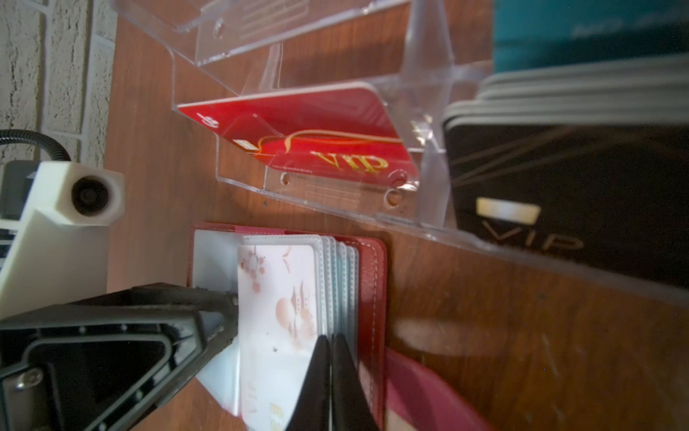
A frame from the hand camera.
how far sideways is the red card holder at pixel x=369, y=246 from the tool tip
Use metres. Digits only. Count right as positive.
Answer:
0.018
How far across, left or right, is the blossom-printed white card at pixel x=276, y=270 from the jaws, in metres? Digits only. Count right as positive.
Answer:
-0.024
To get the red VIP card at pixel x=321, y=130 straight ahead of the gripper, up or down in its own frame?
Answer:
up
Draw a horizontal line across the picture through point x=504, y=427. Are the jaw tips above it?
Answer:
yes
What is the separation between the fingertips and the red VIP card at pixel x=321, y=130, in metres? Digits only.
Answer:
0.076
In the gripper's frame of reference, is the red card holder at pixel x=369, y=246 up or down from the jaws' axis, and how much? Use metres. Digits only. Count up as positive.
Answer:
0.029
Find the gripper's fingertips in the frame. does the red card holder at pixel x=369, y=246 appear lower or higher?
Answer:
higher
